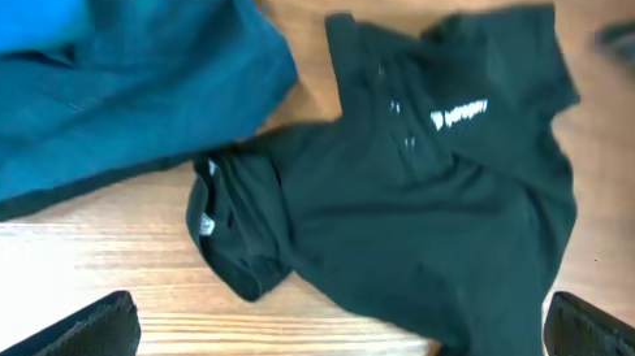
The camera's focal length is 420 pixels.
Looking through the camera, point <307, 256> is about 38.1 cm away.
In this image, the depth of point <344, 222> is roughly 39.7 cm.
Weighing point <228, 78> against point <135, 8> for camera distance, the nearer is point <135, 8>.
